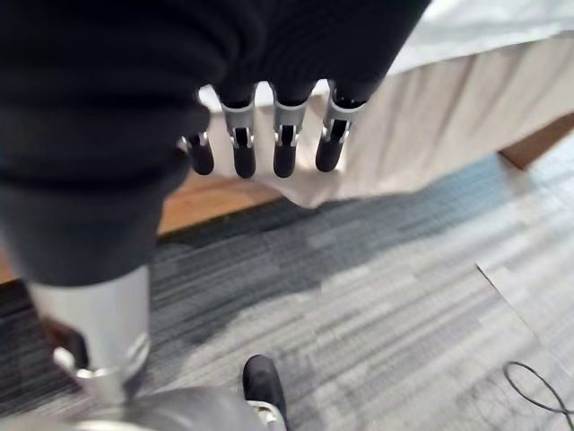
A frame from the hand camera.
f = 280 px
| measured distance the surface at (30, 376) to the surface at (496, 19) | 818 millimetres |
| measured distance the surface at (435, 141) to the surface at (384, 388) | 464 millimetres |
| measured distance the surface at (455, 43) to the surface at (546, 30) | 143 millimetres |
| lens-to-surface at (496, 19) distance | 255 millimetres |
